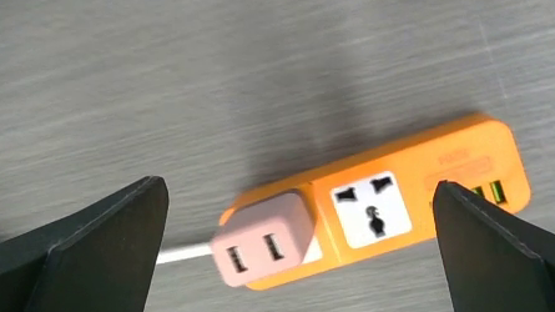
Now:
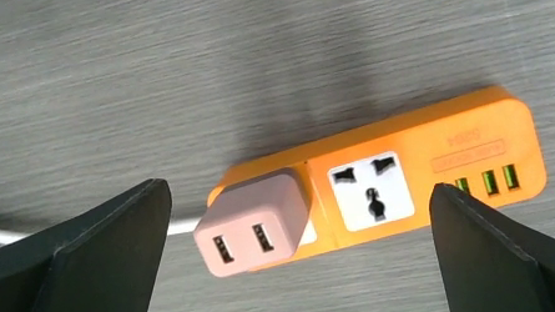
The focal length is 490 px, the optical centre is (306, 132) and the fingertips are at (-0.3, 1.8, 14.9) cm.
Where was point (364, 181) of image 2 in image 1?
[365, 200]
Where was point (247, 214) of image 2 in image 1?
[259, 226]
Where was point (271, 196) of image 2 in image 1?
[280, 211]
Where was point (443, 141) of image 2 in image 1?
[435, 160]
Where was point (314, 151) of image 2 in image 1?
[318, 174]
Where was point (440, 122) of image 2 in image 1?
[432, 143]
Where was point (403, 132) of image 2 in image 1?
[398, 154]
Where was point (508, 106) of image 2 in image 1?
[492, 127]
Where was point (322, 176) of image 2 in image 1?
[325, 196]
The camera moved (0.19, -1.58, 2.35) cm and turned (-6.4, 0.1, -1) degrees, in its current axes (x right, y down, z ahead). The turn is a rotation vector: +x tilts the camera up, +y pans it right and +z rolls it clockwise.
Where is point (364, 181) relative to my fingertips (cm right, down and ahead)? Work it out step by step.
Match in image 1: (365, 200)
Lens distortion: small
With the camera's turn undone = (365, 200) rotated by (6.4, -0.1, 1) degrees = (363, 146)
Parallax in y = 146 - 181 = -35 px
Pixels from centre = 146 - 132 = 14 px
Depth = (focal length * move down - pixels from centre * move ahead) / parallax = (490 * (-1.58) - 14 * 2.35) / (-35) = (-774.2 - 32.9) / (-35) = -807.1 / (-35) = 23.1 cm
Right of the camera = (x - centre x) * depth / focal length = (364 - 306) * 23.1 / 490 = 2.7 cm
Down from the camera = (y - centre y) * depth / focal length = (181 - 132) * 23.1 / 490 = 2.3 cm
From the fingertips = (right, down, depth) - fingertips = (2.7, 2.3, 23.1) - (-0.3, 1.8, 14.9) = (3.0, 0.5, 8.2) cm
Between the fingers? no
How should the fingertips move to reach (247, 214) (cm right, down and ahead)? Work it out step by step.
Match in image 1: (259, 226)
Lens distortion: small
With the camera's turn undone = (259, 226) rotated by (6.4, -0.1, 1) degrees = (258, 169)
Parallax in y = 169 - 214 = -45 px
Pixels from centre = 169 - 132 = 37 px
Depth = (focal length * move down - pixels from centre * move ahead) / parallax = (490 * (-1.58) - 37 * 2.35) / (-45) = (-774.2 - 86.95) / (-45) = -861.15 / (-45) = 19.1 cm
Right of the camera = (x - centre x) * depth / focal length = (247 - 306) * 19.1 / 490 = -2.3 cm
Down from the camera = (y - centre y) * depth / focal length = (214 - 132) * 19.1 / 490 = 3.2 cm
From the fingertips = (right, down, depth) - fingertips = (-2.3, 3.2, 19.1) - (-0.3, 1.8, 14.9) = (-2.0, 1.4, 4.2) cm
Between the fingers? no
